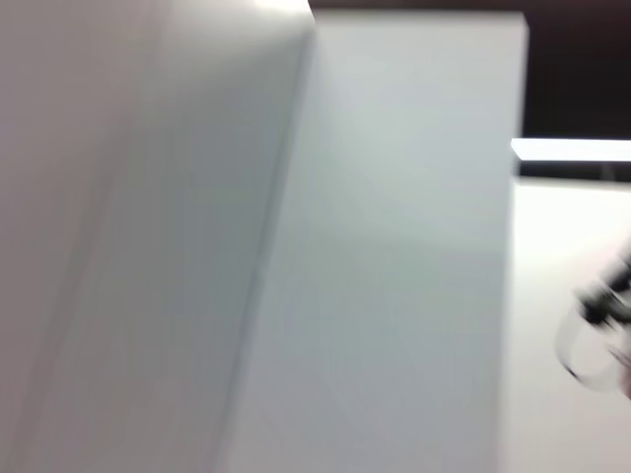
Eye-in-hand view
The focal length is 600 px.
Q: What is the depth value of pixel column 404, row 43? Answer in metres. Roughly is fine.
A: 0.92 metres from the camera.
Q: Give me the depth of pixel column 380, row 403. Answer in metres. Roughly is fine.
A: Close to 0.73 metres.
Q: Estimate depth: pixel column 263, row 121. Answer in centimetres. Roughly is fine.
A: About 85 centimetres.
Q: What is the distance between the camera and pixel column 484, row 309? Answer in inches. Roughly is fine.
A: I'd estimate 29 inches.
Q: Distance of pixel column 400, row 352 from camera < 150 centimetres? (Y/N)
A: Y
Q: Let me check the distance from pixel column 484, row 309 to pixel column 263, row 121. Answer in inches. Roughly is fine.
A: roughly 16 inches
